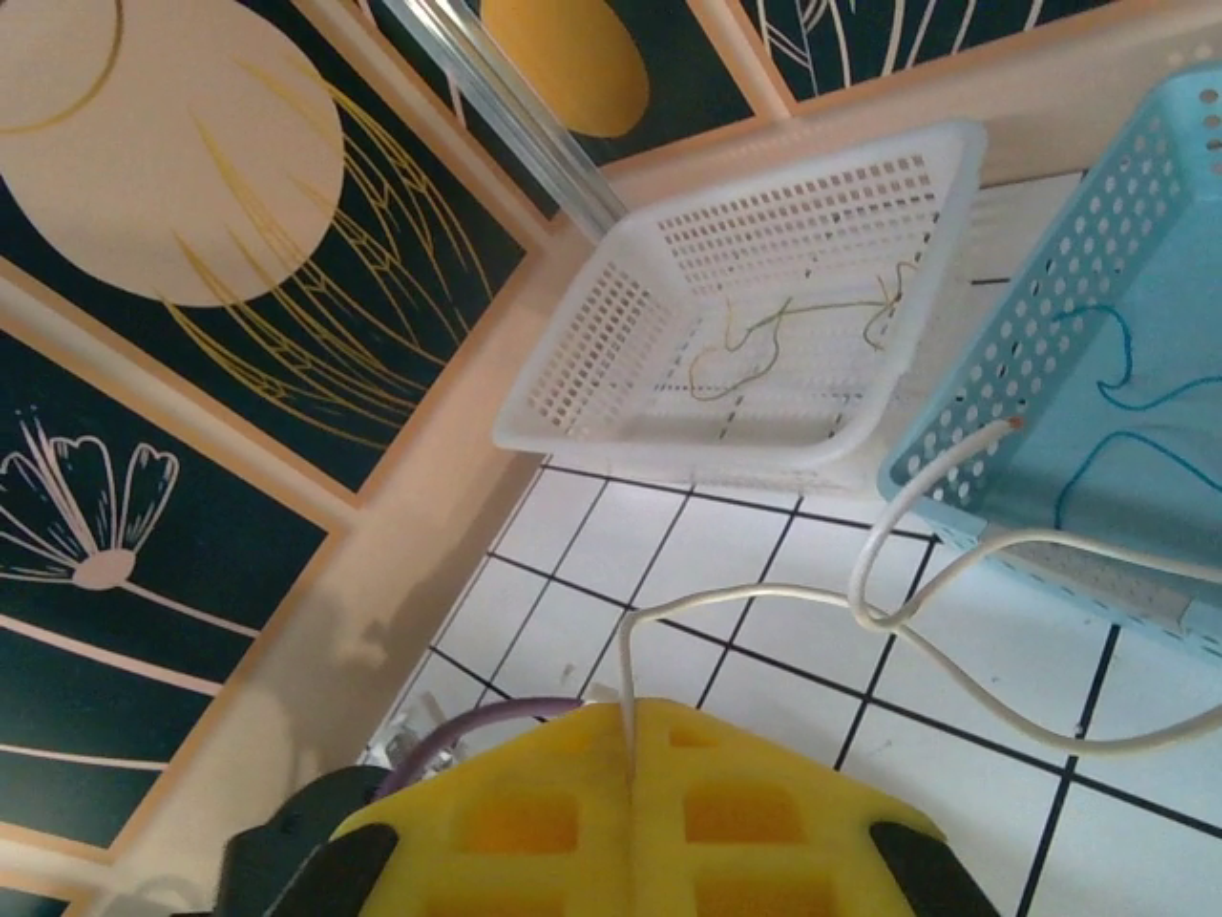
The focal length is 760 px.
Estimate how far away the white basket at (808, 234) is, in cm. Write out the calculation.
Actual span ≈ 32.3 cm
Opposite edges: (569, 286), (958, 310)
Span in the image = sqrt((958 - 569)^2 + (310 - 286)^2) = 390 px
Distance from the camera = focal length * actual span / span in the image = 760 * 32.3 / 390 = 62.9 cm
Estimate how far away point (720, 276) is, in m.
0.682
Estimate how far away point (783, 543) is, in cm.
50.1
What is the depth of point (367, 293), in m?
0.699
